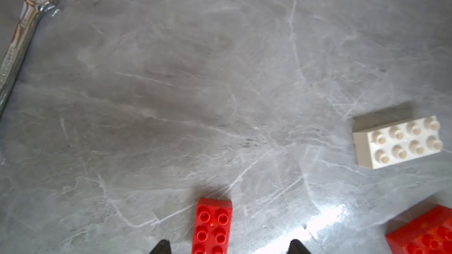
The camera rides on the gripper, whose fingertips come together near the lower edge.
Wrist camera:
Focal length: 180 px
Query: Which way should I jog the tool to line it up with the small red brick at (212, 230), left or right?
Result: Left.
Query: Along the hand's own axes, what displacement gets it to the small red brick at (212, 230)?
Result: 0.6 inches left; 1.9 inches down; 2.1 inches forward.
